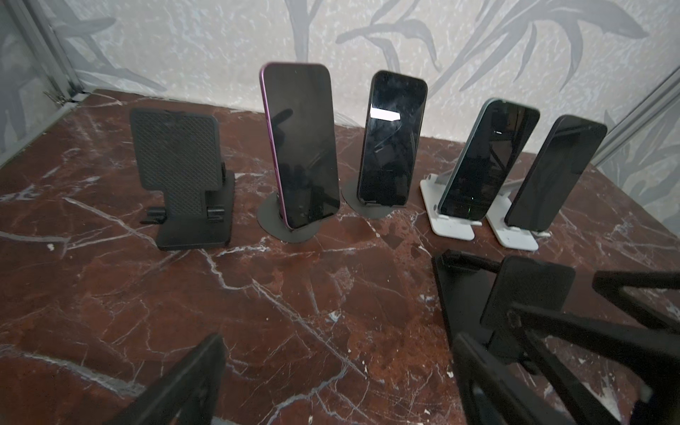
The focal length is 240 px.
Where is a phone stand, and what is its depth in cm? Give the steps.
Location: (175, 139)
Endpoints: (178, 112), (192, 248)
Apparent size = sqrt((192 - 178)**2 + (248 - 112)**2) = 137 px
Actual size ~ 12.6 cm
Distance = focal length * actual size / apparent size = 240 * 12.6 / 137 = 22.1 cm
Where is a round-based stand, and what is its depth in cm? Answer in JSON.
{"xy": [270, 222], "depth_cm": 29.6}
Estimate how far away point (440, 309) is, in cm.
27.5
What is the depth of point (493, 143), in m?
0.291
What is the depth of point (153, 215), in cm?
22.9
